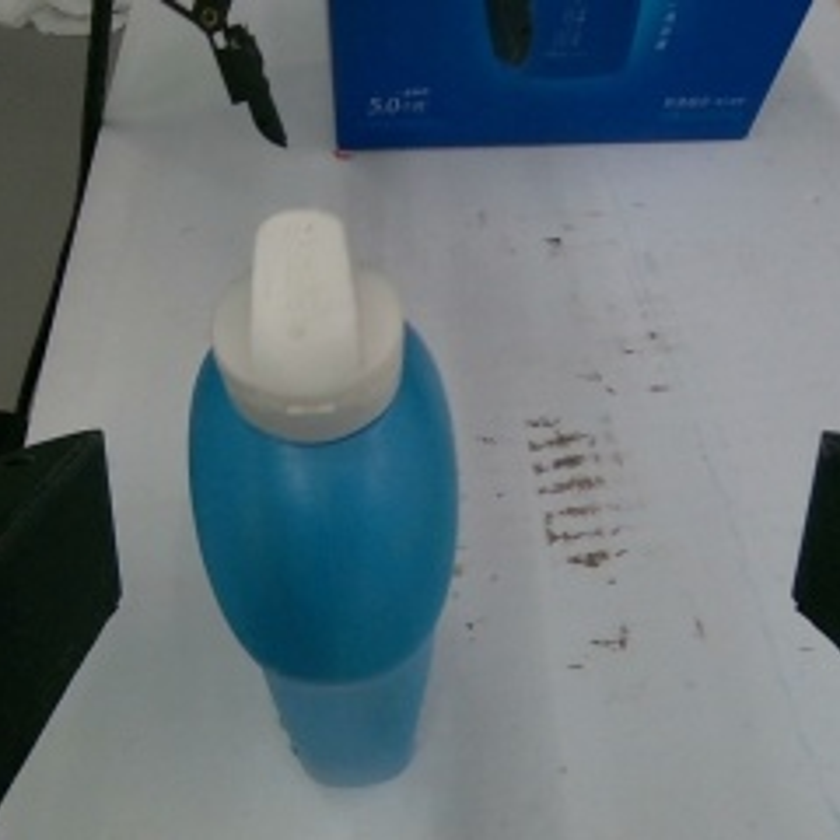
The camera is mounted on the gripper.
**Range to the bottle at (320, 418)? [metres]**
0.126 metres.

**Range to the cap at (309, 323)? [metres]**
0.120 metres.

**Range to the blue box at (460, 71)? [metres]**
0.405 metres.

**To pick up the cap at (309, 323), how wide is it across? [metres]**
0.032 metres.

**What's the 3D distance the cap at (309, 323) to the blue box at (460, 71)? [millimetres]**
337 millimetres.

